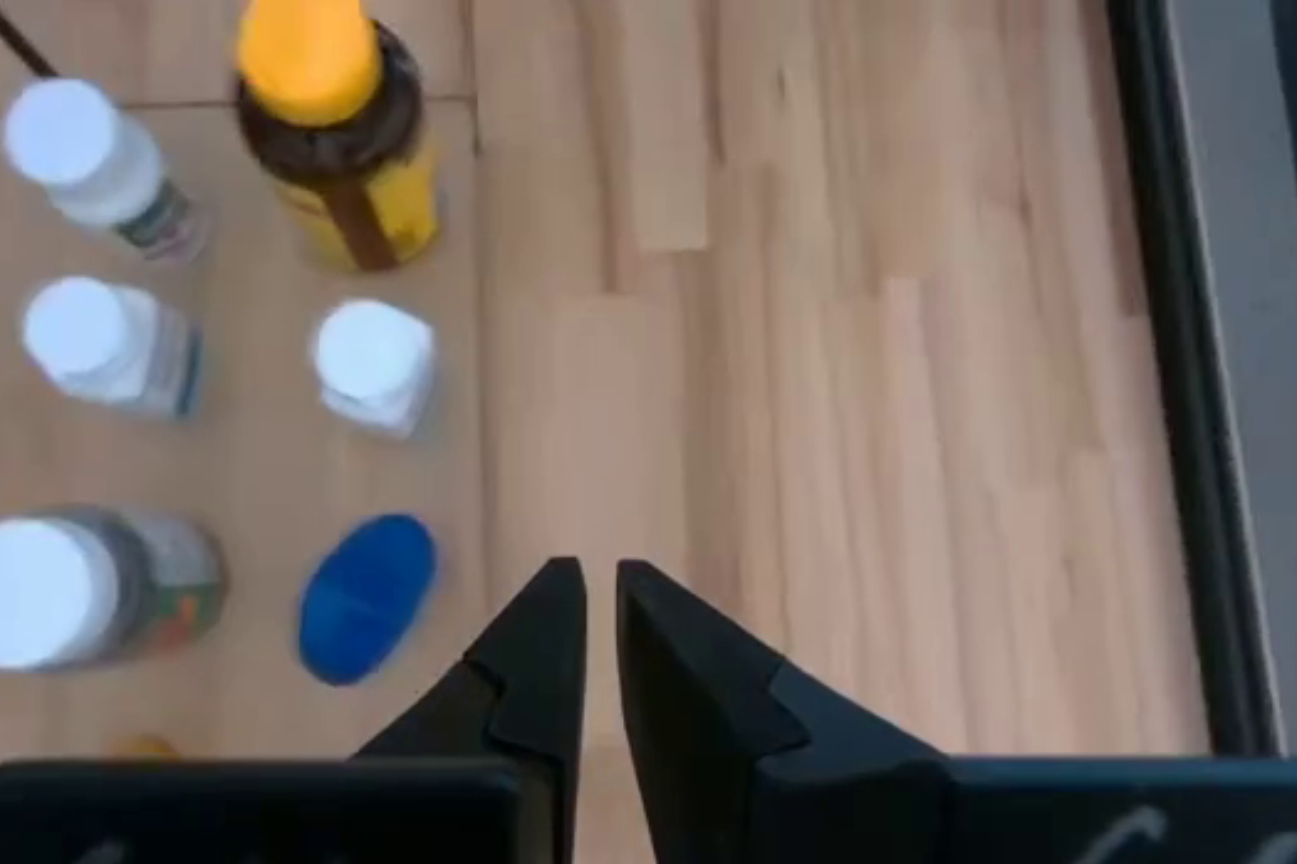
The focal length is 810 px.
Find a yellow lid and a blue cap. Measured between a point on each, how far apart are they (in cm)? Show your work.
Yellow lid: pixel (327, 100), depth ≈ 27.7 cm
Blue cap: pixel (365, 595), depth ≈ 29.8 cm
Offset across the image ≈ 17.4 cm
Depth offset = 29.8 - 27.7 = 2.1 cm
Total distance = √(offset across the image² + depth offset²) = √(17.4² + 2.1²) = 17.5 cm
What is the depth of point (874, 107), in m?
0.476
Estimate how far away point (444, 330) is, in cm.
40.8
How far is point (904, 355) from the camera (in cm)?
45.7
